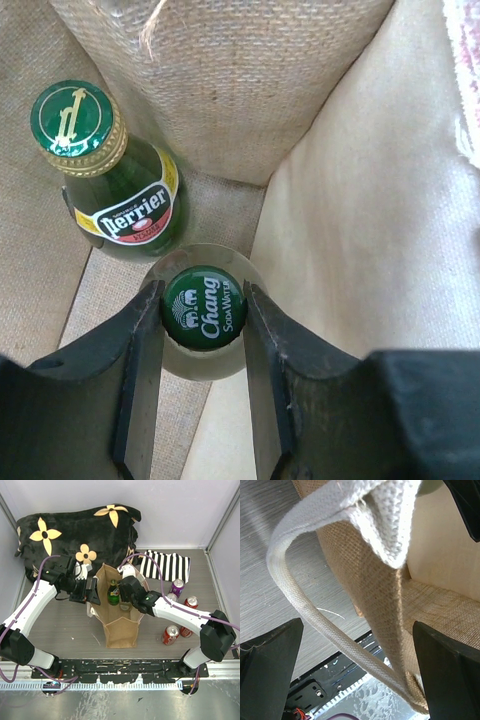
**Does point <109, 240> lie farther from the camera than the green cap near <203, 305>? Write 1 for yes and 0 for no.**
1

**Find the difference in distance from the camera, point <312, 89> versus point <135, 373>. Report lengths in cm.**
5.5cm farther.

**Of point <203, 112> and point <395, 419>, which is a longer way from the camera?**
Point <203, 112> is further away.

